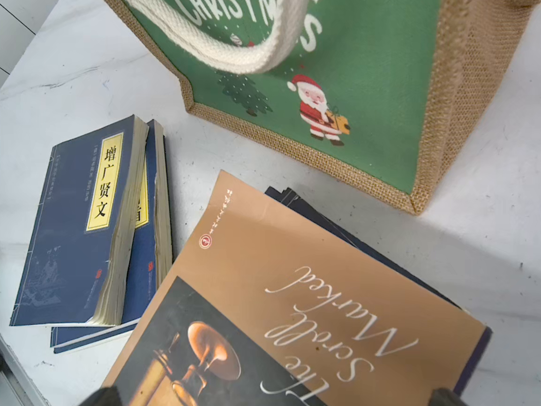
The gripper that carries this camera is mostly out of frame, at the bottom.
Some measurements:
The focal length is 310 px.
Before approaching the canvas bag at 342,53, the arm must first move 0.034m right and 0.090m up.
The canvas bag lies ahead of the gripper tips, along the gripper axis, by 0.115m.
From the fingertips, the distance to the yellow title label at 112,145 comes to 0.294m.
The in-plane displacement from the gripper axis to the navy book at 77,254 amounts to 0.178m left and 0.061m down.
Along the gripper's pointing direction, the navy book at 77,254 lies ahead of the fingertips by 0.179m.
